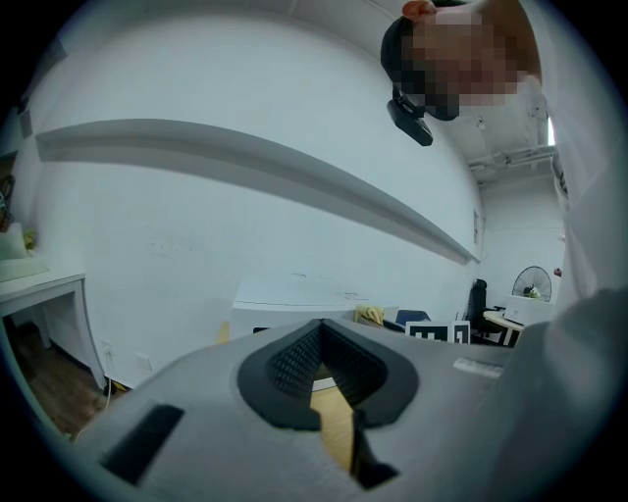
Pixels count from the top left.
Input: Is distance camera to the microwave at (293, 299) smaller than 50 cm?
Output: Yep
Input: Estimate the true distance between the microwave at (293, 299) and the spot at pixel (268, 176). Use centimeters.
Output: Somewhere around 57.1 cm.
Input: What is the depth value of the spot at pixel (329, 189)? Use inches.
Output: Roughly 29.9 in.
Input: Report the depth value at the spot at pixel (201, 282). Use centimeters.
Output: It's 52.7 cm away.
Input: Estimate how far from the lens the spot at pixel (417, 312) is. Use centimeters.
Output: Close to 89.0 cm.
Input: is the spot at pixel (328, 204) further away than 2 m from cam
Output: Nope
